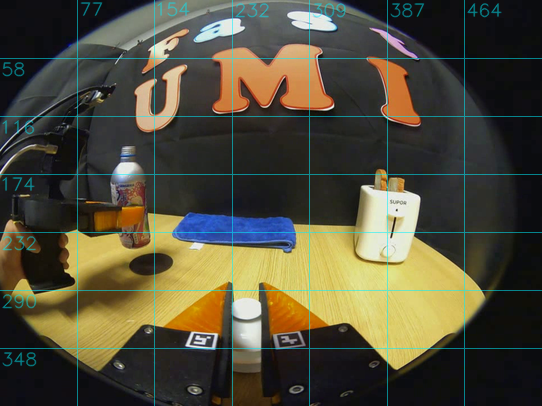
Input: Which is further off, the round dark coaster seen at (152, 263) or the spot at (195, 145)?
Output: the spot at (195, 145)
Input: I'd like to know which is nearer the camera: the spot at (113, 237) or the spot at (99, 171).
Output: the spot at (113, 237)
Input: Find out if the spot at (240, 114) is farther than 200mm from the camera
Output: yes
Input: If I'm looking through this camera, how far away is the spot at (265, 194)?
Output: 540mm
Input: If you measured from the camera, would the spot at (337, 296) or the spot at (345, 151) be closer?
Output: the spot at (337, 296)
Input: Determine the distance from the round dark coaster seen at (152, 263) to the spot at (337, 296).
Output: 340mm
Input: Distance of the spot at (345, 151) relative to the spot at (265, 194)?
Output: 280mm
